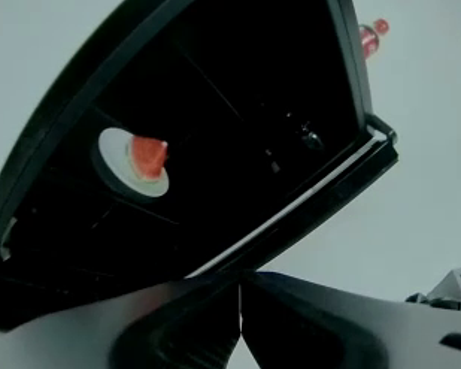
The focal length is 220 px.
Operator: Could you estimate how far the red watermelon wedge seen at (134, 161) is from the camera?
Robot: 36.5 centimetres
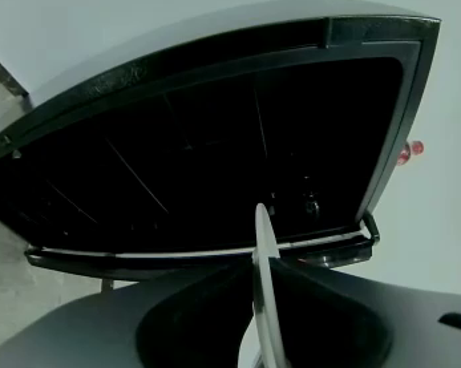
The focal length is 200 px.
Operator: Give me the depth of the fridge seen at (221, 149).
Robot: 55.1 centimetres
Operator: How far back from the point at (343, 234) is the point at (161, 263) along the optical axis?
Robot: 7.4 centimetres
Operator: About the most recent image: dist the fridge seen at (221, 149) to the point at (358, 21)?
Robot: 47.1 centimetres
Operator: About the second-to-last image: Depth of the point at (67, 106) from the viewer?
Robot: 14.9 centimetres
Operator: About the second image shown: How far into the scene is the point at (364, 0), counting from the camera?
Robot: 25.8 centimetres
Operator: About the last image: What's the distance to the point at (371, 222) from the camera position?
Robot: 31.7 centimetres
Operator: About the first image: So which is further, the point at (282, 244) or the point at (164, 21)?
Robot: The point at (282, 244)
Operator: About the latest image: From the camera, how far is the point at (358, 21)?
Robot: 9.4 centimetres
